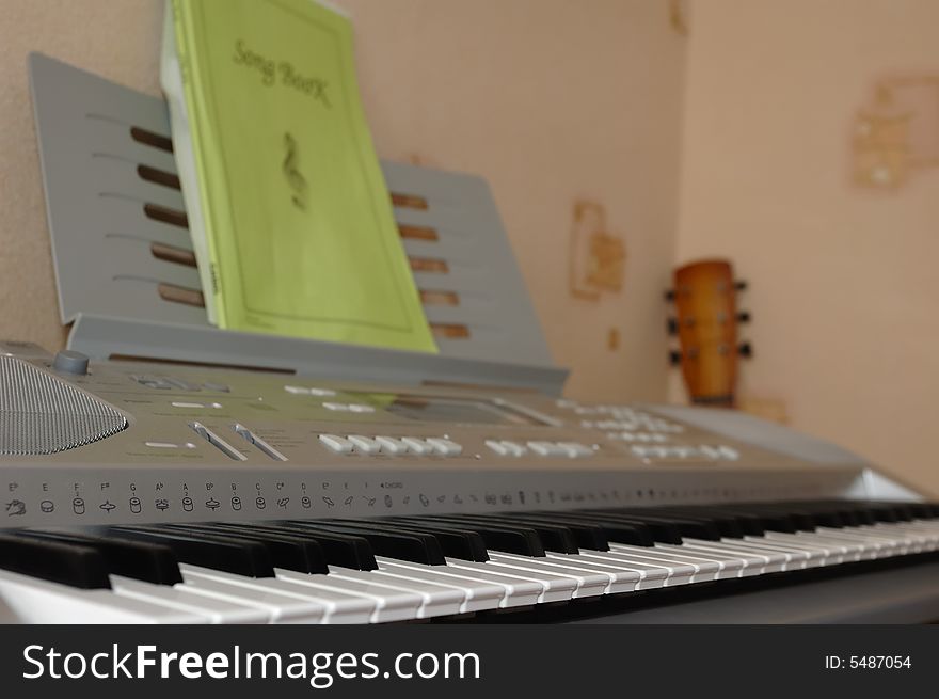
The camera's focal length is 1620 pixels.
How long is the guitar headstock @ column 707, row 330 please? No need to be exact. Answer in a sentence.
That's around 181 mm.

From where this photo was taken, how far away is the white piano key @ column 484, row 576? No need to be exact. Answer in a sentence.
Its depth is about 728 mm.

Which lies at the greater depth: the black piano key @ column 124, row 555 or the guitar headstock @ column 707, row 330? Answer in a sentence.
It would be the guitar headstock.

